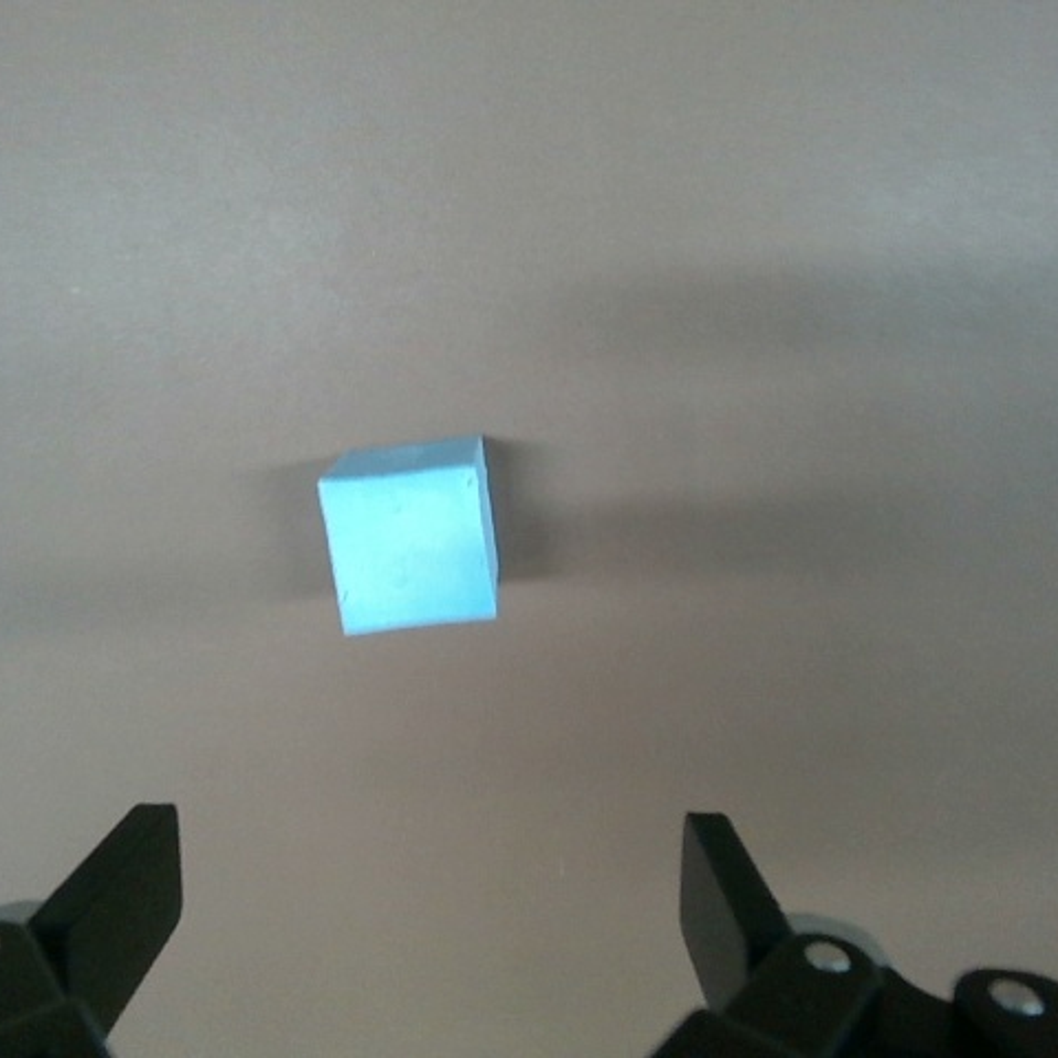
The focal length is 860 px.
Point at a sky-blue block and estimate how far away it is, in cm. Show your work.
Pixel: (408, 536)
Endpoints: (330, 545), (492, 527)
Size in the image = √((492 − 330)² + (545 − 527)²) = 163 px
Real size ≈ 6.0 cm
Distance from the camera = focal length × real size / size in the image = 860 × 6.0 / 163 = 31.7 cm
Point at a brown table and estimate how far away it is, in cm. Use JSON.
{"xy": [920, 265], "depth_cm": 33.9}
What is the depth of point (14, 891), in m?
0.432
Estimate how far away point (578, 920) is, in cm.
43.0
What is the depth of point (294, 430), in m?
0.363
